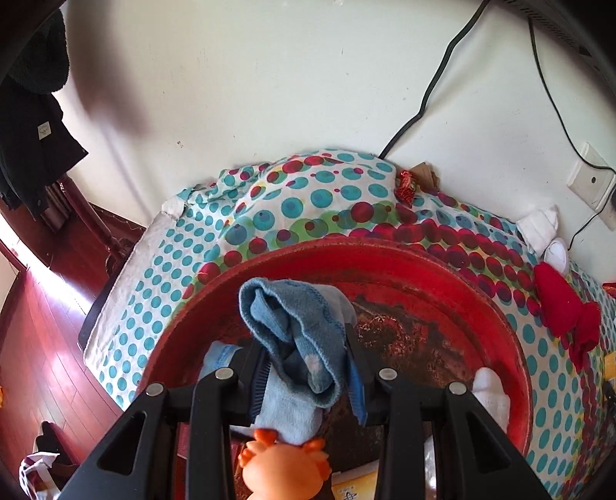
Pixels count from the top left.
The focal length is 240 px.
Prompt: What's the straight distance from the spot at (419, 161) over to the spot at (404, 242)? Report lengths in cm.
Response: approximately 14.9cm

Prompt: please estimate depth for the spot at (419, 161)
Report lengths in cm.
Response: approximately 29.8cm

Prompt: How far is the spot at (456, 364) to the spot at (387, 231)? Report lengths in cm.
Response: approximately 16.6cm

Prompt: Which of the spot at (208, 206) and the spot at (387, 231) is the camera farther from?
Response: the spot at (208, 206)

